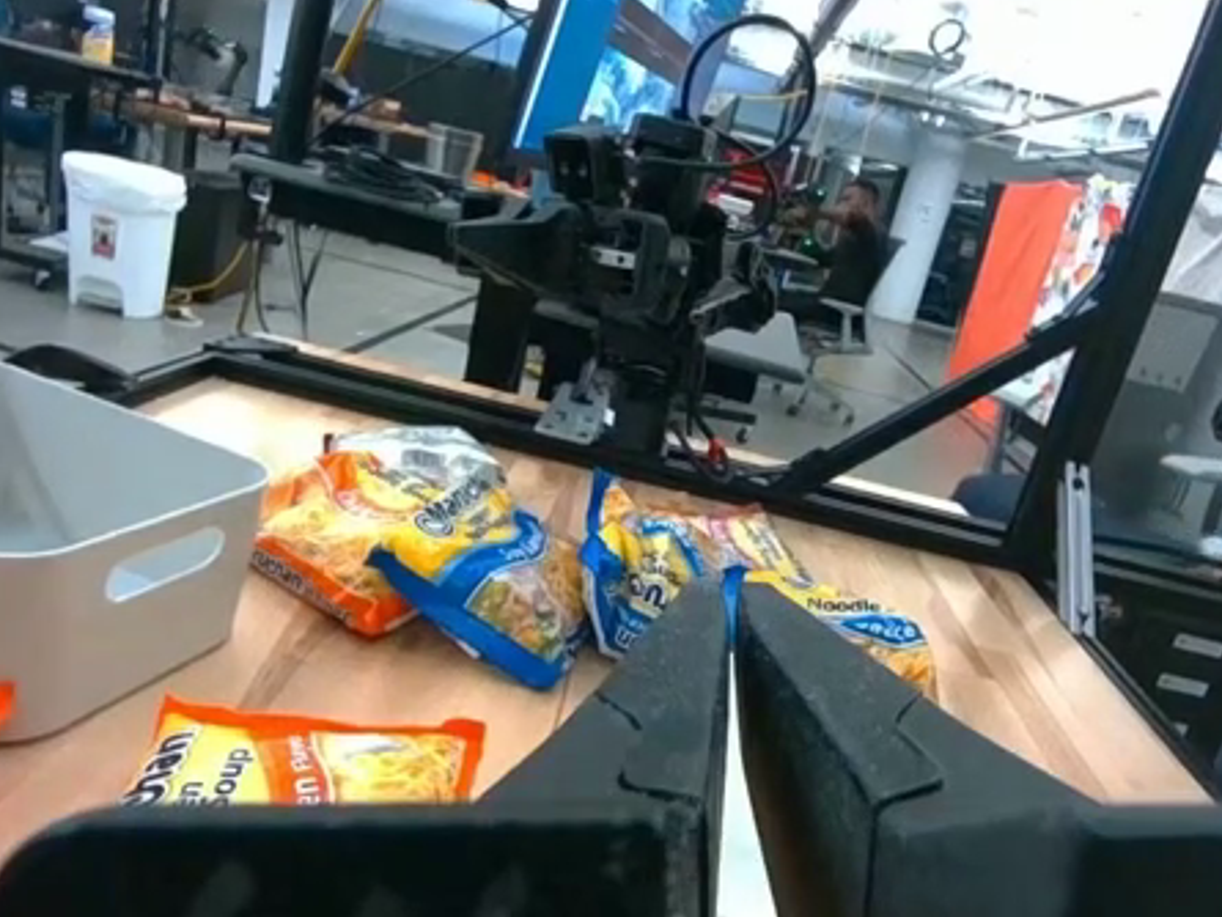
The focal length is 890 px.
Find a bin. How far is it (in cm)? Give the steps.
Location: (127, 196)
Endpoints: (69, 226), (171, 247)
Size in the image = √((171 - 69)² + (247 - 226)²) = 104 px
Physical size ≈ 46.3 cm
Depth = focal length × physical size / size in the image = 890 × 46.3 / 104 = 396.2 cm
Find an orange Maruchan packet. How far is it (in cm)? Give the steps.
Location: (232, 756)
Endpoints: (152, 750), (479, 750)
Size in the image = 479 - 152 = 327 px
Physical size ≈ 10.9 cm
Depth = focal length × physical size / size in the image = 890 × 10.9 / 327 = 29.7 cm
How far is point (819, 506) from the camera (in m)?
0.799
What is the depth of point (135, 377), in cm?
66.1
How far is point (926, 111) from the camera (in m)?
4.524
